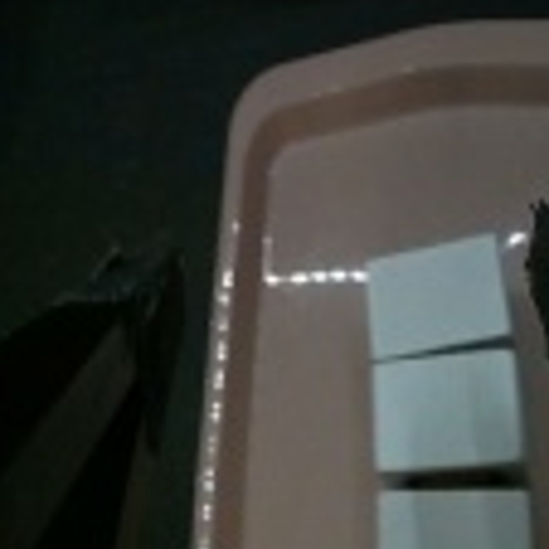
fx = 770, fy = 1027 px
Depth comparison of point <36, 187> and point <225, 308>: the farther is point <36, 187>.
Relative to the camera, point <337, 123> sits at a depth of 26.6 centimetres.
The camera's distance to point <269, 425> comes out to 25.0 centimetres.
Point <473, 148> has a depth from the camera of 24.6 centimetres.
